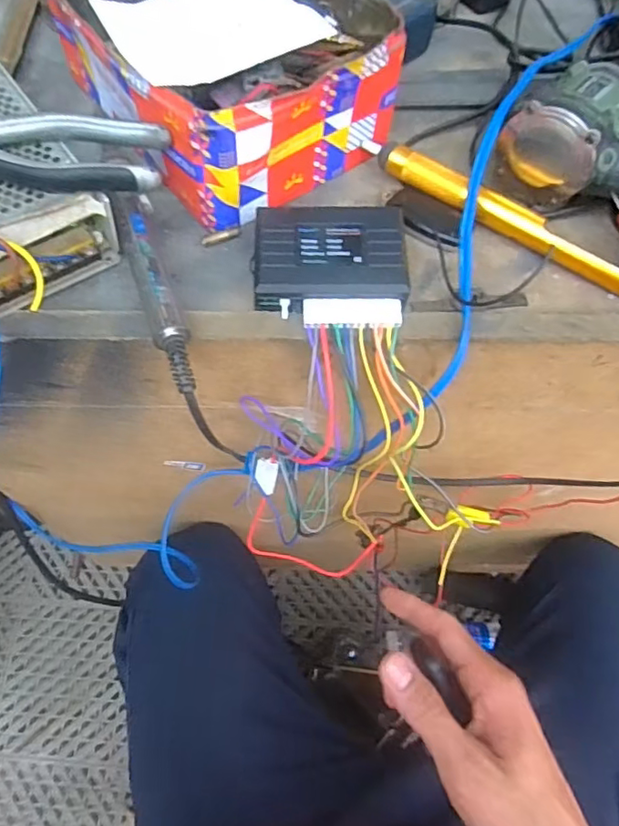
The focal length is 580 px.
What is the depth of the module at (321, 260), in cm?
33.1
